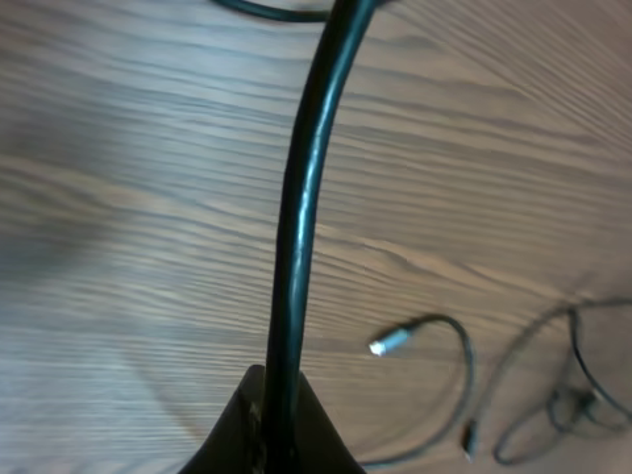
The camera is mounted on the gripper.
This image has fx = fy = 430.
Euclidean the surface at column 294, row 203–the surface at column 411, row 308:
265 millimeters
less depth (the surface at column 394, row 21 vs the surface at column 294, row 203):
the surface at column 294, row 203
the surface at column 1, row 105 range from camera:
161 millimeters
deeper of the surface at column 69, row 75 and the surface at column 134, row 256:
the surface at column 134, row 256
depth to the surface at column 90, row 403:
220 millimeters
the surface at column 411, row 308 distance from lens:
313 millimeters
